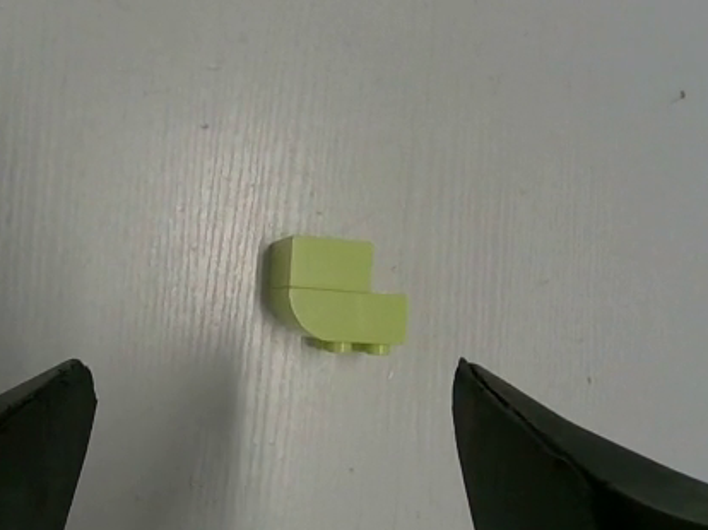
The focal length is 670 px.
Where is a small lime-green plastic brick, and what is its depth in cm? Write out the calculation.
Location: (320, 276)
Opposite edges: (271, 290), (406, 300)
Apparent size = √((406 − 271)² + (300 − 290)²) = 135 px
True size ≈ 5.2 cm
Distance from the camera = focal length × true size ÷ apparent size = 670 × 5.2 ÷ 135 = 25.8 cm
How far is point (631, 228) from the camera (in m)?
0.325
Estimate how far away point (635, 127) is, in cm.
32.6
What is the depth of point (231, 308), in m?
0.271
